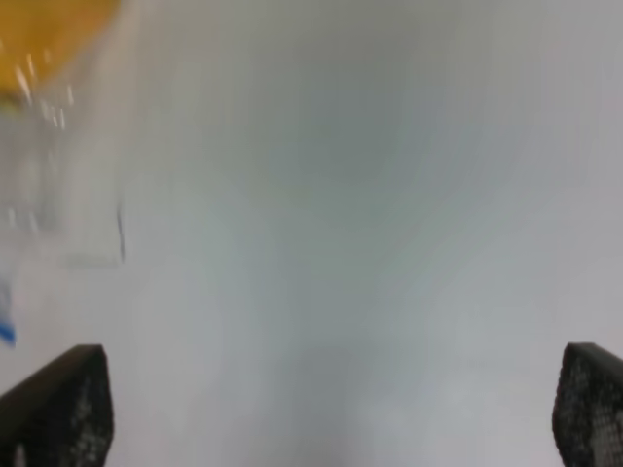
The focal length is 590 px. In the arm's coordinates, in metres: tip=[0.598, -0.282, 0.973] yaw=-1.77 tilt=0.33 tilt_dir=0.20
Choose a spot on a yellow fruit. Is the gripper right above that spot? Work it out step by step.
Yellow fruit: at (44, 40)
Spot straight below the gripper: (355, 251)
Error right in the picture ~ -0.160 m
Error up in the picture ~ 0.111 m
Picture right, in the arm's axes = (cos(yaw), sin(yaw)) = (cos(-1.77), sin(-1.77)) = (-0.198, -0.980)
Picture up, in the arm's axes = (-sin(yaw), cos(yaw)) = (0.980, -0.198)
Move = error right * picture right + error up * picture up = -0.160 * (-0.198, -0.980) + 0.111 * (0.980, -0.198) = (0.140, 0.135) m
New position = tip + move = (0.598, -0.282) + (0.140, 0.135) = (0.738, -0.147) m
Distance to move = sqrt(0.140**2 + 0.135**2) = 0.194 m
Lined up (within 0.02 m)? 0.194 >= 0.02, so no
